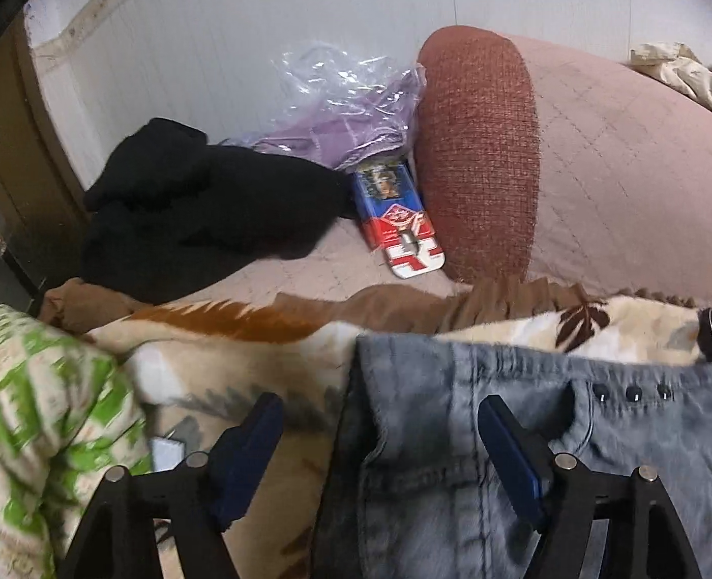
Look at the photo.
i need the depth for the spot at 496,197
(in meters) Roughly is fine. 0.23 m
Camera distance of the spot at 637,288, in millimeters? 204 mm
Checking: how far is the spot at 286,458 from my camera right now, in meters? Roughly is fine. 0.18 m
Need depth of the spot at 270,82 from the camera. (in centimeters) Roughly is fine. 43 cm
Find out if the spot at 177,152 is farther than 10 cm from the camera yep
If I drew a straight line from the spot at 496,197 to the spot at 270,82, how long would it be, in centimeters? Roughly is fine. 43 cm
